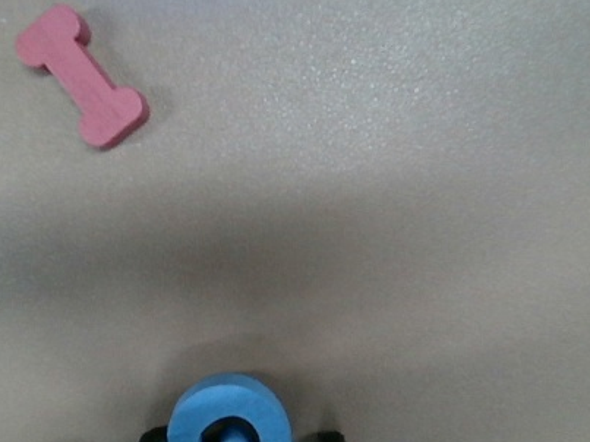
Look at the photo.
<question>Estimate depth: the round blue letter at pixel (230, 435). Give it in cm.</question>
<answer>13.7 cm.</answer>
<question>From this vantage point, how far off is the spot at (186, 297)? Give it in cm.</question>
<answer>14.5 cm.</answer>
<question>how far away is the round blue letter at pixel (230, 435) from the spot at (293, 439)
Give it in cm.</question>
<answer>2.0 cm.</answer>
